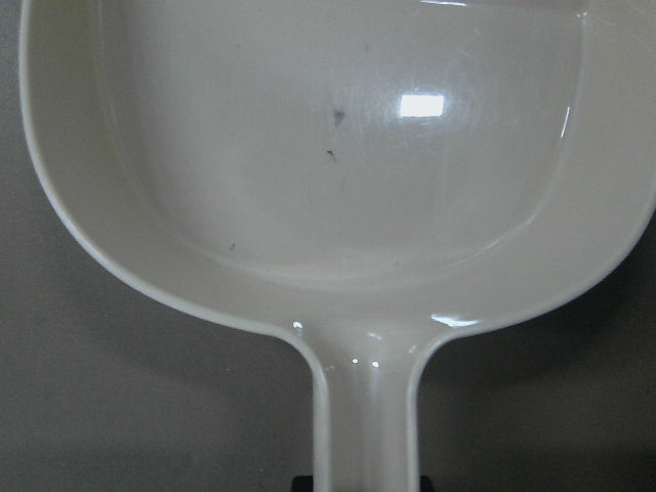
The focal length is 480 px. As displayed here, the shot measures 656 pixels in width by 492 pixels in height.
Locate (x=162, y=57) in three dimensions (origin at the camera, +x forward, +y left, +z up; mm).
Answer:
(208, 73, 84)

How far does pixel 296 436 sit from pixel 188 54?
0.175 meters

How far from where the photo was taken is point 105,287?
207mm

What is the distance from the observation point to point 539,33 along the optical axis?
212 millimetres

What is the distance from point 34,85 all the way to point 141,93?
4.3cm

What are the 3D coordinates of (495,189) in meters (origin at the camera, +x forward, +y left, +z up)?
(0.211, -0.074, 0.026)

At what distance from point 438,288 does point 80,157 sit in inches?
5.83

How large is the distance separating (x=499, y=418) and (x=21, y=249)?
223 millimetres

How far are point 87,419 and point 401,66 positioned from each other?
0.208m

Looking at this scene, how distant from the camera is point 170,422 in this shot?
0.209 meters

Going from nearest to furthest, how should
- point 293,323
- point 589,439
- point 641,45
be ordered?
point 293,323 < point 641,45 < point 589,439

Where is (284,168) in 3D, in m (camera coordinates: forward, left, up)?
(0.209, 0.019, 0.035)

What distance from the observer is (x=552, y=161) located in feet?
0.692

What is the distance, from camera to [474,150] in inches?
8.32

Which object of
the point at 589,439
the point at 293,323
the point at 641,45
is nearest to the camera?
the point at 293,323

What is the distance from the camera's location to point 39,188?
20.4 cm

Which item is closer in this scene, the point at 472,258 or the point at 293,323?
the point at 293,323

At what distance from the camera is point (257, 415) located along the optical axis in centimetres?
21.1

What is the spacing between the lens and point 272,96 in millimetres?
210

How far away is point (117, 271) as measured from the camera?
15.6 centimetres

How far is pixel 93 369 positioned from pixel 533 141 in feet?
0.715

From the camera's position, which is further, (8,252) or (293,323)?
(8,252)

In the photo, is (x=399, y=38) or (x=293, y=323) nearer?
(x=293, y=323)
